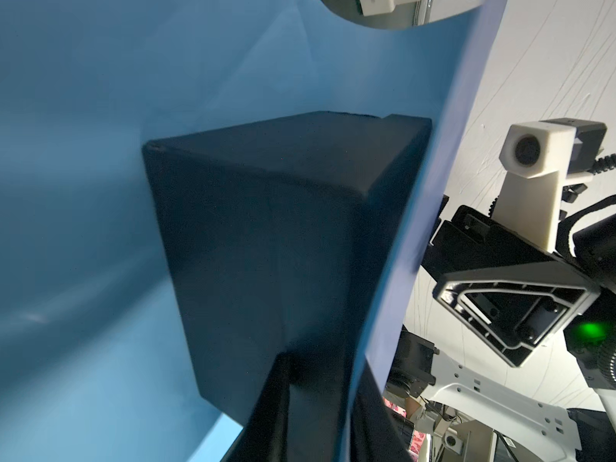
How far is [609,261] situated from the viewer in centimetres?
19.5

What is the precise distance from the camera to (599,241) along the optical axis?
20.1 cm

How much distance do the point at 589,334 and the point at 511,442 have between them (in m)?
0.28

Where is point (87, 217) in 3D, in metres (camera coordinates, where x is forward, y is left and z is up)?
(0.069, 0.058, 0.003)

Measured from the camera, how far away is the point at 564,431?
377 millimetres

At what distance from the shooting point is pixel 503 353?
0.17 meters

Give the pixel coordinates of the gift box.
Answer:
(268, 240)

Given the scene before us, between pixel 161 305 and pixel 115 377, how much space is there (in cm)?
2.5

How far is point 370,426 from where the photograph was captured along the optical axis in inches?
2.32

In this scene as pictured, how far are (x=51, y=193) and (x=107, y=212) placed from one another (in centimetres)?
1.3

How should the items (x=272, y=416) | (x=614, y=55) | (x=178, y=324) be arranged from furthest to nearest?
(x=614, y=55)
(x=178, y=324)
(x=272, y=416)

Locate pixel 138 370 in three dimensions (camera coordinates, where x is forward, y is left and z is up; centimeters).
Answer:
(10.1, 6.4, -4.9)

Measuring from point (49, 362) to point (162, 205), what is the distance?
0.05m

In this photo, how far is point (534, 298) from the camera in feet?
0.52

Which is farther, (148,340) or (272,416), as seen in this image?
(148,340)

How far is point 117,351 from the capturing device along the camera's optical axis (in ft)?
0.30

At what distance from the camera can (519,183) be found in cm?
19.1

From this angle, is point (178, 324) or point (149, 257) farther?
point (178, 324)
